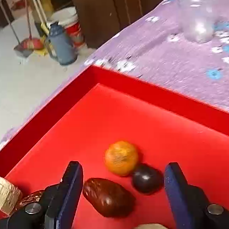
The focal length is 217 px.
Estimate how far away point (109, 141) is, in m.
0.23
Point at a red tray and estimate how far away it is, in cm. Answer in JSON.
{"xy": [161, 100], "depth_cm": 24.3}
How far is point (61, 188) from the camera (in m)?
0.09
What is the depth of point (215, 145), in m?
0.21
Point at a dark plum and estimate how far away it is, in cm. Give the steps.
Position in the image: (146, 178)
Edge pixels: (138, 191), (155, 168)
Size in the image = √((155 − 138)² + (191 − 168)²) = 29 px
Actual size ≈ 2.5 cm
Depth = focal length × actual size / size in the image = 217 × 2.5 / 29 = 18.7 cm
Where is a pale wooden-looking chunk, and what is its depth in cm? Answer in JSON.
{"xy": [4, 195], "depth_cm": 17.5}
